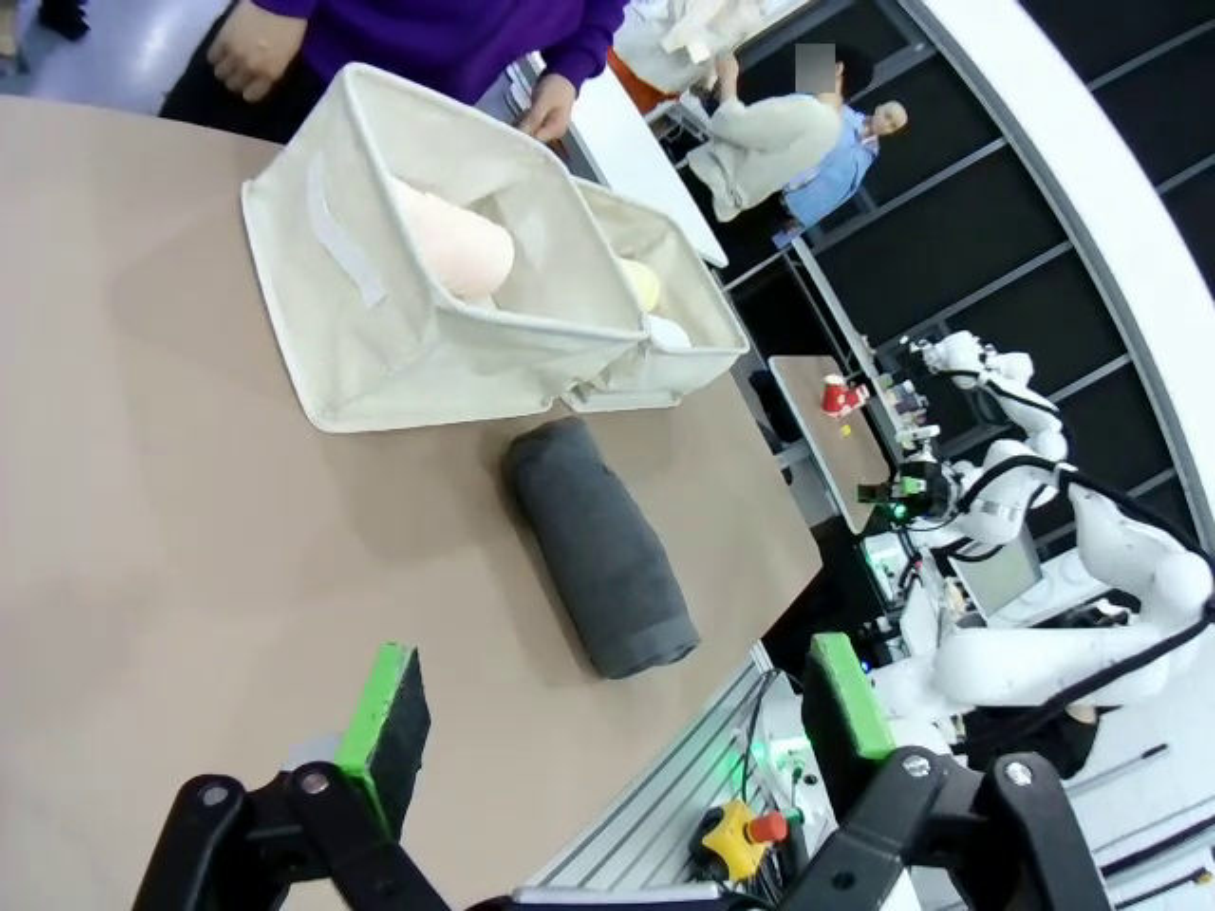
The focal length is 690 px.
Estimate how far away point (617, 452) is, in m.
0.724
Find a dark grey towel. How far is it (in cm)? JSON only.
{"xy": [604, 555], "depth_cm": 50.6}
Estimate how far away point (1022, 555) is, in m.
2.557
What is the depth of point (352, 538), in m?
0.403
